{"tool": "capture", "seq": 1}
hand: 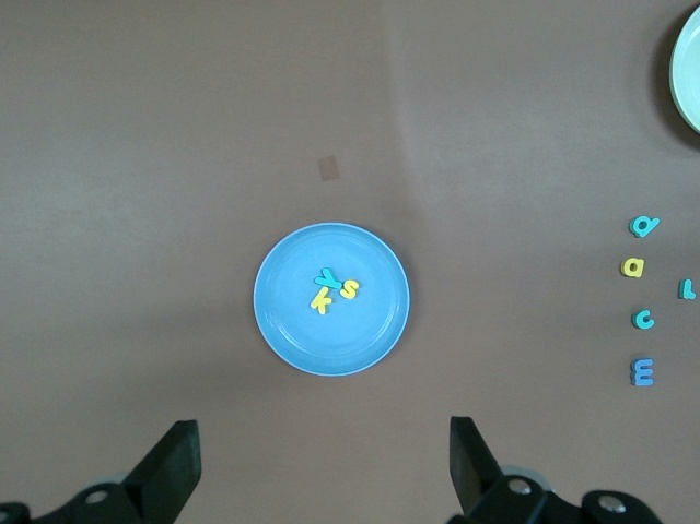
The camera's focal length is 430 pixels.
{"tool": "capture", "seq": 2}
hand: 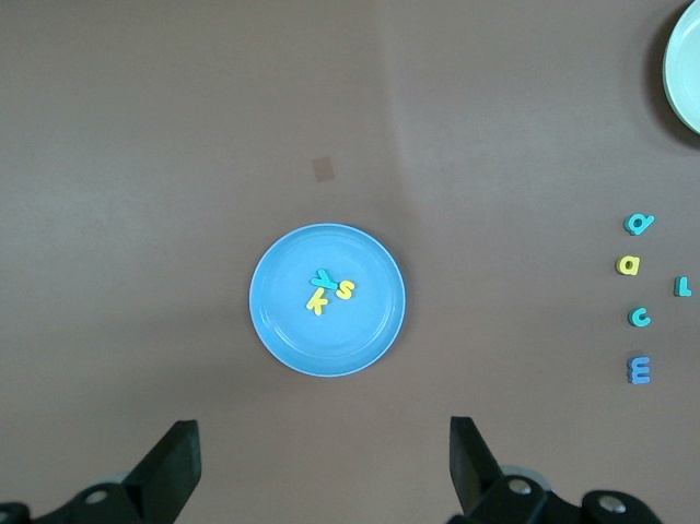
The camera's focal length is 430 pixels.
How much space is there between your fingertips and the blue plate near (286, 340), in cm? 40.1 cm
